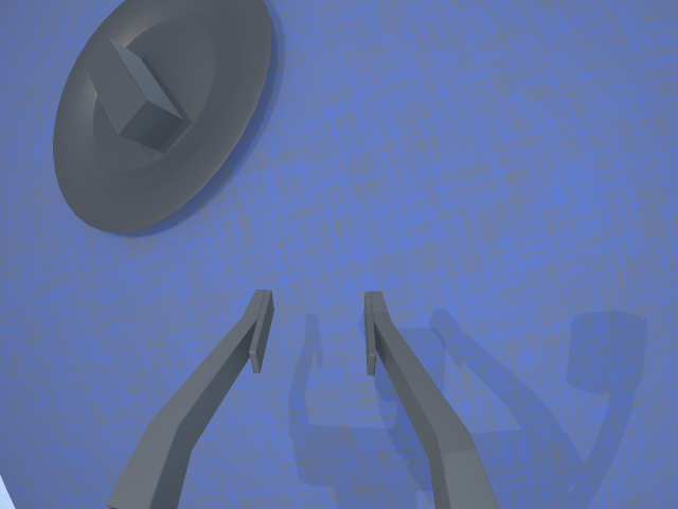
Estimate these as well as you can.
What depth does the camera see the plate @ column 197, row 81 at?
249mm
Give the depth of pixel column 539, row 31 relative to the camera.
195mm
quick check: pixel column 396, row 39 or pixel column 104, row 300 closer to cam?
pixel column 396, row 39
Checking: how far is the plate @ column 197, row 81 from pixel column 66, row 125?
152mm
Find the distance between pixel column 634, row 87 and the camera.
179mm
